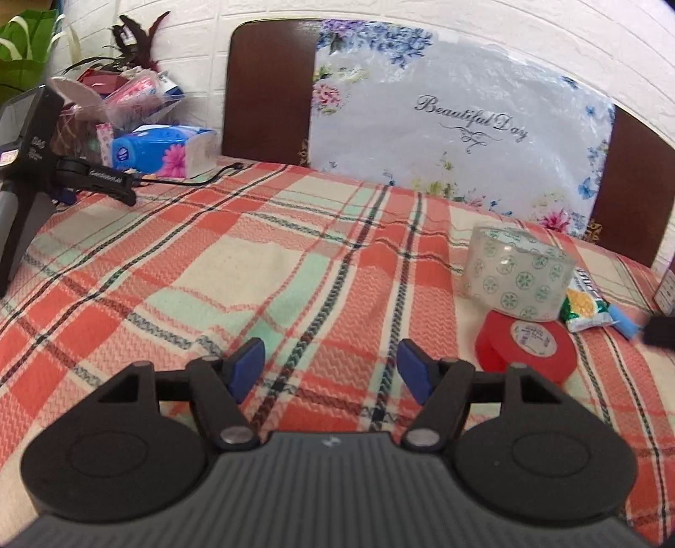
Estimate how far from the lens the spot at 257,141 is. Measure in metres. 0.476 meters
Please report the distance between the lens and the spot at 266,317. Measure in metres. 0.176 meters
The spot at 382,196 is how far from the camera (metres)? 0.376 meters
